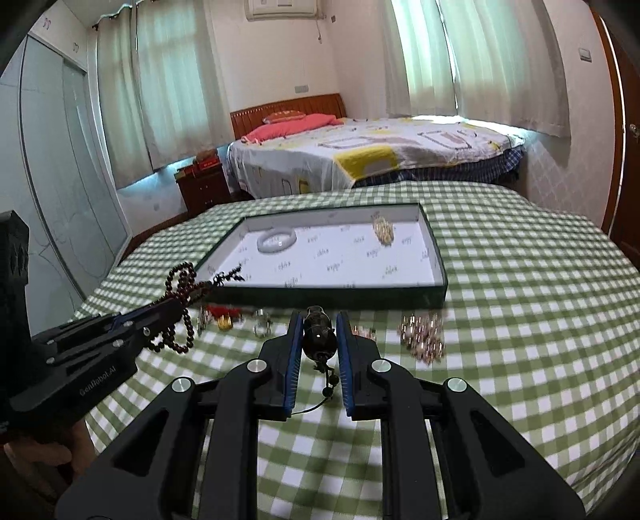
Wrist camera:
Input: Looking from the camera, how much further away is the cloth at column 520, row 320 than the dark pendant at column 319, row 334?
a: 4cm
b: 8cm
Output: b
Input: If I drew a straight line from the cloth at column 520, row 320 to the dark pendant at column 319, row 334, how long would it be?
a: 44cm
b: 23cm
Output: b
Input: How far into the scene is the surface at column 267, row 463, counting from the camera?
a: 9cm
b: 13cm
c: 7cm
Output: b
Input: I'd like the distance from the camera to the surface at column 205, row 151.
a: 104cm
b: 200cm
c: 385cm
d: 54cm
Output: b
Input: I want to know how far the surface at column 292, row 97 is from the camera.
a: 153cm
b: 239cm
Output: b
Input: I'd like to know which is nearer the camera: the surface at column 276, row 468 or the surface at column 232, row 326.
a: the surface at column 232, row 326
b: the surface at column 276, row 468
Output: b
